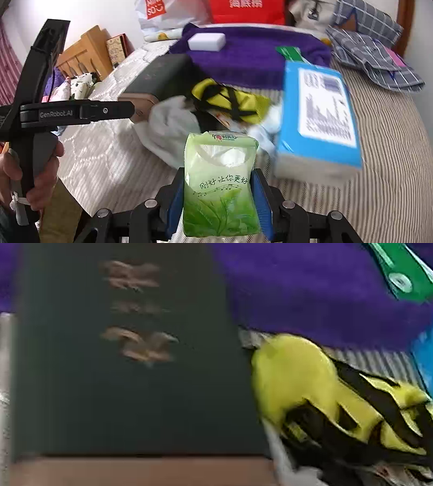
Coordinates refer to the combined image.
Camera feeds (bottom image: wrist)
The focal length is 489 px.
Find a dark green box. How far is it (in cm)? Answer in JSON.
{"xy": [120, 358], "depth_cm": 14.2}
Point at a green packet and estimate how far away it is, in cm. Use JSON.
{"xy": [382, 246], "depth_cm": 32.8}
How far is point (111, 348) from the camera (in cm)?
14.3
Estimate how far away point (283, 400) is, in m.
0.20
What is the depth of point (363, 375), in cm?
21.8
